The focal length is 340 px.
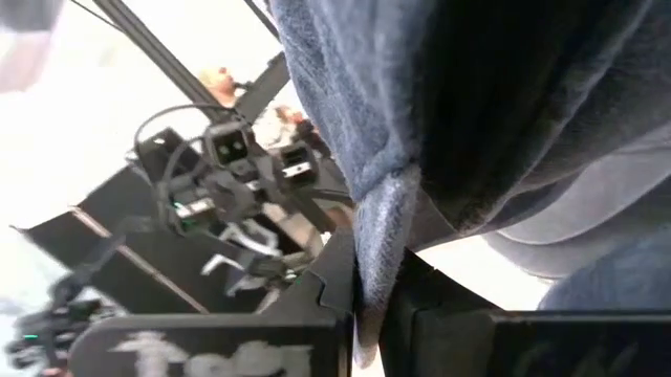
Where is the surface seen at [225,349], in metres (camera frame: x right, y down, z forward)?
(-0.011, 0.016, 0.034)

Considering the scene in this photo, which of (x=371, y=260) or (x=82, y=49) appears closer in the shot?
(x=371, y=260)

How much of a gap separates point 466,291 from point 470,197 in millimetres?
28

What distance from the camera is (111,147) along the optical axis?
3101 millimetres

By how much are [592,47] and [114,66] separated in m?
3.849

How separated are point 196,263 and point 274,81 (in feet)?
9.714

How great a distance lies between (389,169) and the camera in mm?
71

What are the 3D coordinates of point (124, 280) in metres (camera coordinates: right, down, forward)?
(-1.599, 0.716, 2.581)

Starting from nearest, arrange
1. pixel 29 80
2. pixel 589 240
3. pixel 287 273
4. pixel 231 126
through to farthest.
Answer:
pixel 589 240 → pixel 231 126 → pixel 287 273 → pixel 29 80

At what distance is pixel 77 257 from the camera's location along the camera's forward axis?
7.549ft

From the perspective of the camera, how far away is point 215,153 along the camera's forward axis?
0.423m

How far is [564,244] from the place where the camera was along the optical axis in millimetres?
238

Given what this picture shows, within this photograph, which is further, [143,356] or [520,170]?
[520,170]

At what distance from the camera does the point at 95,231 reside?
101.80 inches

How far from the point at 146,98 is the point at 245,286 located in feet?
6.621

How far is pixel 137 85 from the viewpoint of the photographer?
3.212 m

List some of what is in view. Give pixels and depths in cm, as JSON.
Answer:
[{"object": "blue hat", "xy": [383, 236], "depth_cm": 7.2}]

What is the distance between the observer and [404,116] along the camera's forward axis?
0.218ft
